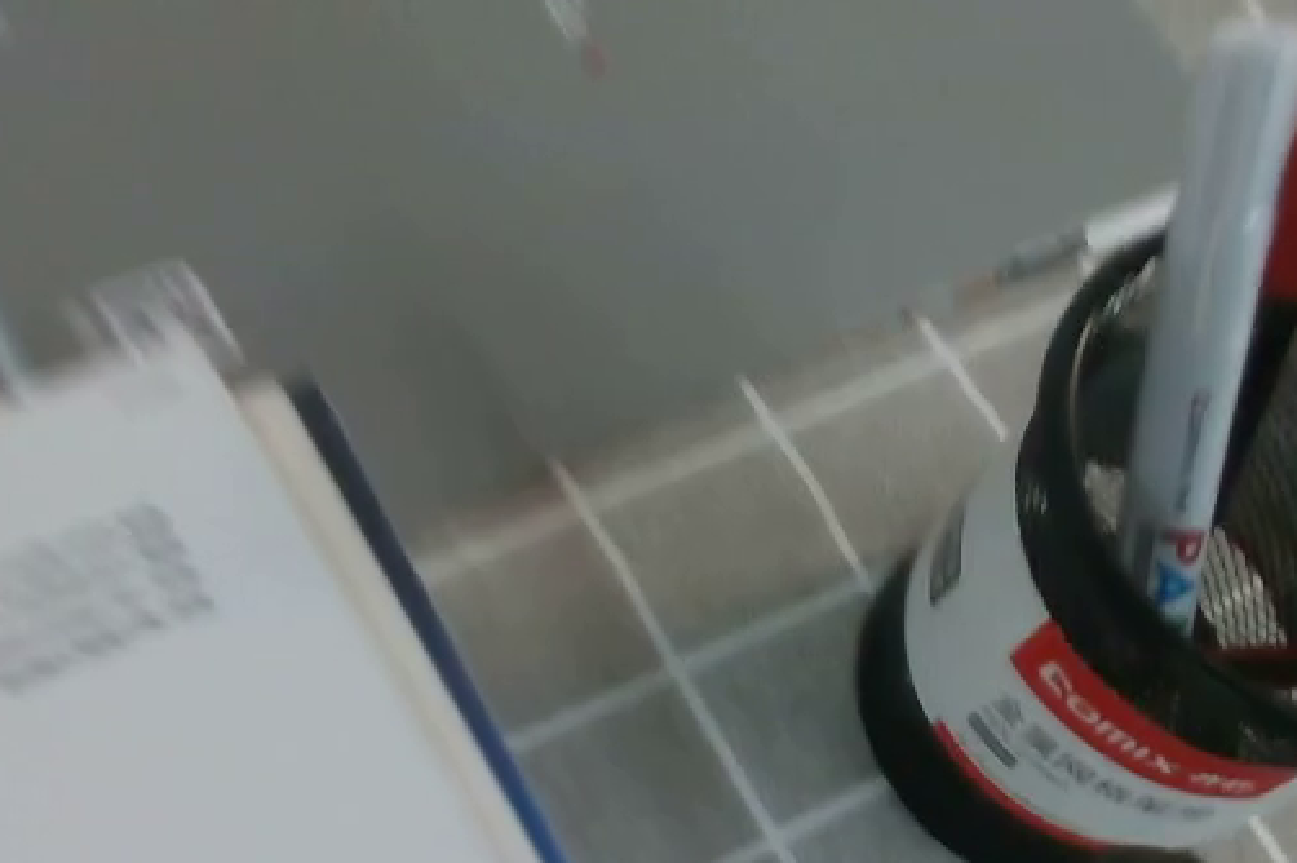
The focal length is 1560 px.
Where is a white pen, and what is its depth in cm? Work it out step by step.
Location: (1256, 63)
Edge pixels: (1156, 310), (1252, 331)
Apparent size = √((1252 − 1156)² + (331 − 310)²) = 98 px
Real size ≈ 1.3 cm
Depth = focal length × real size / apparent size = 1560 × 1.3 / 98 = 20.7 cm
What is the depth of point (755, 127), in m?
0.380
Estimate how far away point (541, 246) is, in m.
0.355
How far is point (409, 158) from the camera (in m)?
0.356
